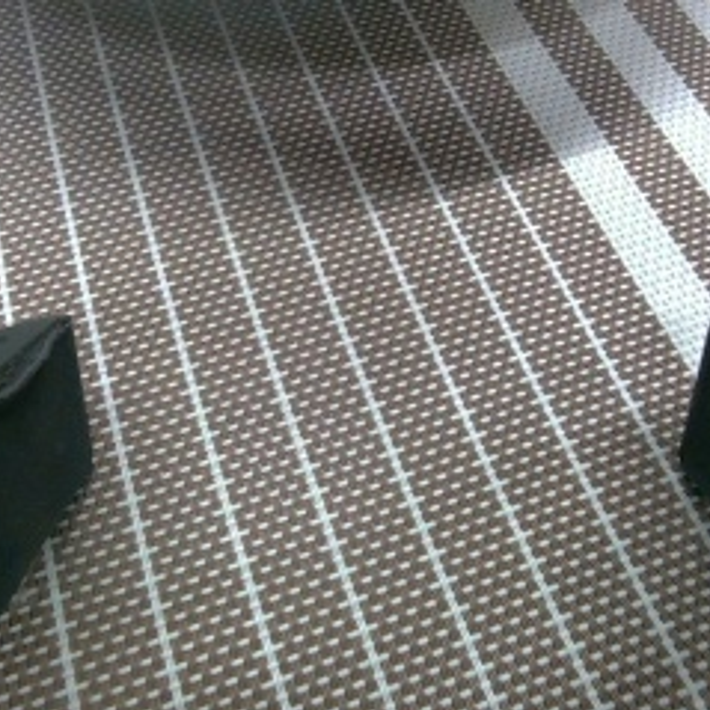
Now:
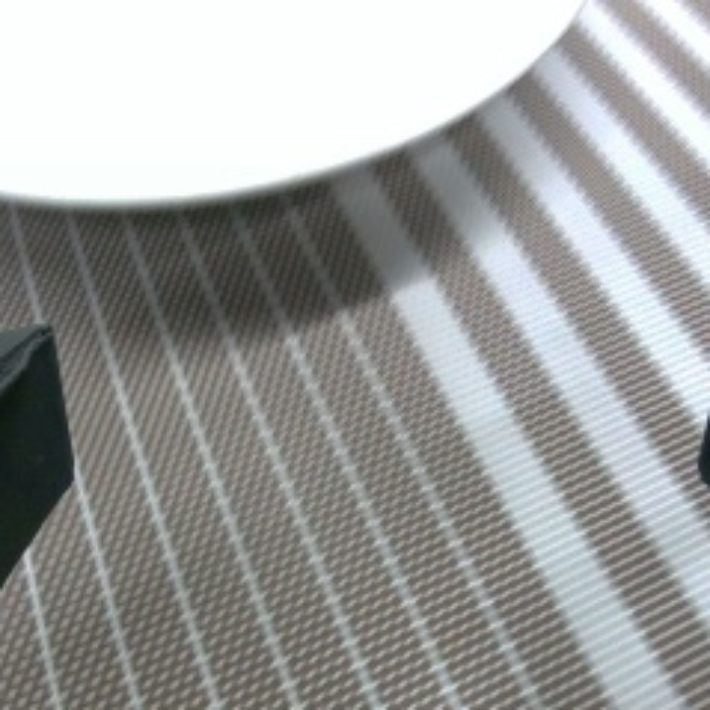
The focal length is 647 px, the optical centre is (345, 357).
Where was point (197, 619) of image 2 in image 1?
[341, 521]
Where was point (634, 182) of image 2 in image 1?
out of view
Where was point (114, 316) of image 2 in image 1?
[224, 161]
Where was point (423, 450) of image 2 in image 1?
[618, 337]
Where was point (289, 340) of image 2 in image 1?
[443, 201]
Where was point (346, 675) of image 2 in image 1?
[539, 603]
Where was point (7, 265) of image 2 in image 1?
[91, 97]
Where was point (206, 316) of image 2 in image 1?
[338, 168]
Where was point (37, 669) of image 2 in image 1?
[132, 571]
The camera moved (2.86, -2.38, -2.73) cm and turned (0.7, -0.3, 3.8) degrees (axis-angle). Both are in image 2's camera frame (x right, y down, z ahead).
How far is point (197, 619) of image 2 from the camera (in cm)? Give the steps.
Same point in image 1: (341, 521)
Lens distortion: small
Corrected for the turn = (341, 521) rotated by (-0.7, 0.3, -3.8) degrees = (356, 529)
Shift in x = 356 - 197 = 159 px
Pixels from centre = 356 - 345 = 11 px
Depth = (focal length * move right - pixels from centre * move ahead) / shift = (647 * 2.86 - 11 * (-2.73)) / 159 = (1850.42 - (-30.03)) / 159 = 1880.45 / 159 = 11.8 cm
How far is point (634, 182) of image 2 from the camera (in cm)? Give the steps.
Same point in image 1: out of view, so can't triangulate
Depth by eye ~ 16.2 cm
